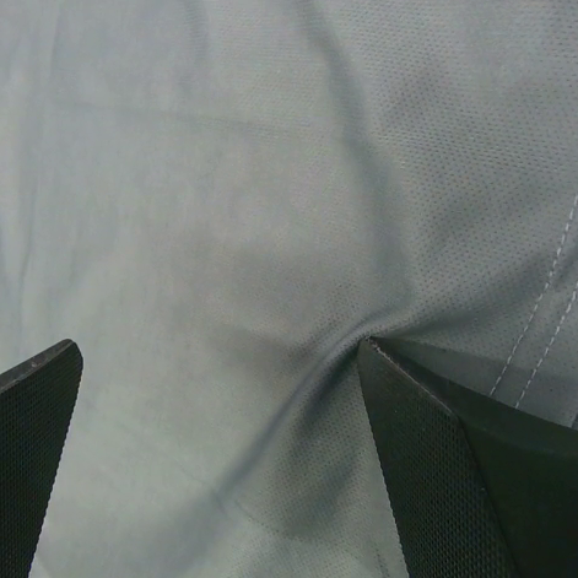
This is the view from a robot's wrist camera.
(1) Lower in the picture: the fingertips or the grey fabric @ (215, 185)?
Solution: the fingertips
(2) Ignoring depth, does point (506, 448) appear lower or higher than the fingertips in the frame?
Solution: lower
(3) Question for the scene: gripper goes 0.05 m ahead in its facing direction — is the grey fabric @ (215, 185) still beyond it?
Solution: yes
